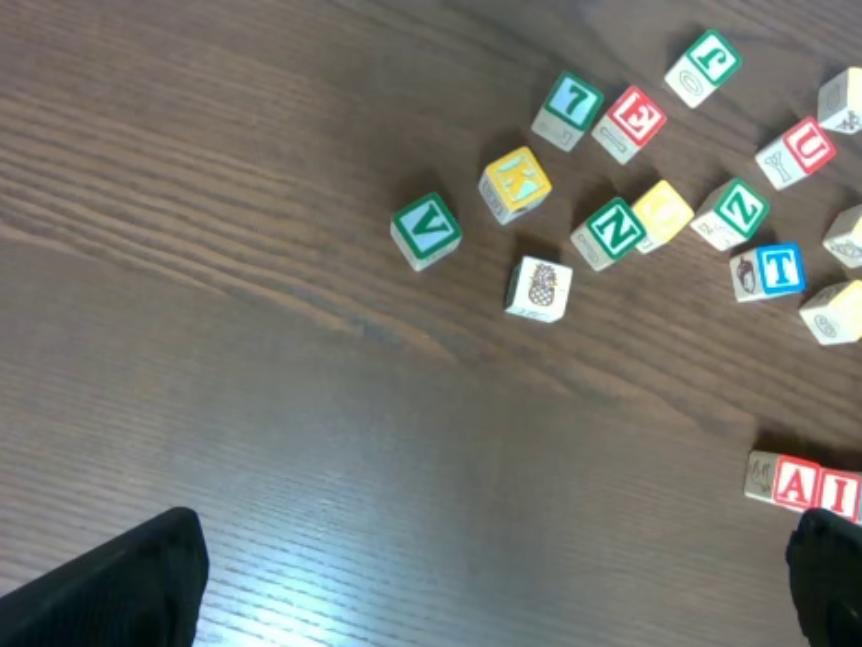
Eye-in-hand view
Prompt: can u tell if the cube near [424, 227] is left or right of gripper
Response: left

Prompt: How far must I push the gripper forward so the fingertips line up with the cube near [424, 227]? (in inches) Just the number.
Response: 10.1

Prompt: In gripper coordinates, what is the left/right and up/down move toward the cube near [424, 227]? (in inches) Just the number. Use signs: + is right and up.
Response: -1.5, -0.9

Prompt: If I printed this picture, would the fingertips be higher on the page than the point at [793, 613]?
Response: yes

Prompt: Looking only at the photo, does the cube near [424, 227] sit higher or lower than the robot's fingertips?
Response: higher

